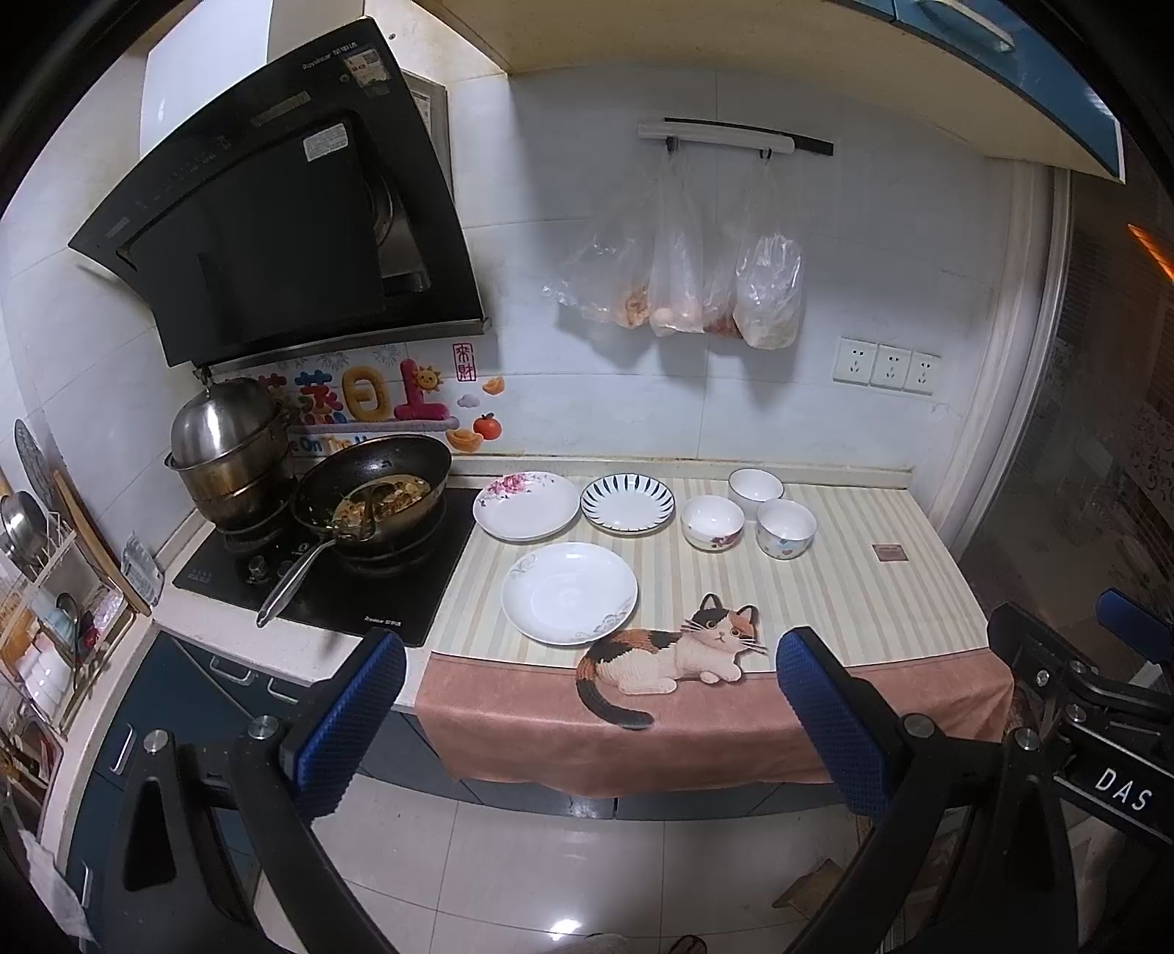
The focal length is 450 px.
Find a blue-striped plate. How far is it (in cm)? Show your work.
Location: (627, 503)
Edges: (580, 504), (675, 504)
Apparent size = 675 - 580 = 95 px
Real size: about 18.6 cm
Distance = focal length * real size / apparent size = 450 * 18.6 / 95 = 88.1 cm
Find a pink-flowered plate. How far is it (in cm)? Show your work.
Location: (526, 505)
Edges: (472, 511), (579, 503)
Apparent size = sqrt((579 - 472)^2 + (511 - 503)^2) = 107 px
Real size: about 21.1 cm
Distance = focal length * real size / apparent size = 450 * 21.1 / 107 = 88.7 cm
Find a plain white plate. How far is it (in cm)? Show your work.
Location: (568, 592)
Edges: (506, 616), (632, 571)
Apparent size = sqrt((632 - 506)^2 + (616 - 571)^2) = 134 px
Real size: about 21.3 cm
Distance = focal length * real size / apparent size = 450 * 21.3 / 134 = 71.5 cm
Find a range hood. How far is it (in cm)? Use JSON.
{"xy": [293, 235], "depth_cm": 48.0}
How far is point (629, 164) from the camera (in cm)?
59.0
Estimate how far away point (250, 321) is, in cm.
60.4
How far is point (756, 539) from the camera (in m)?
0.774
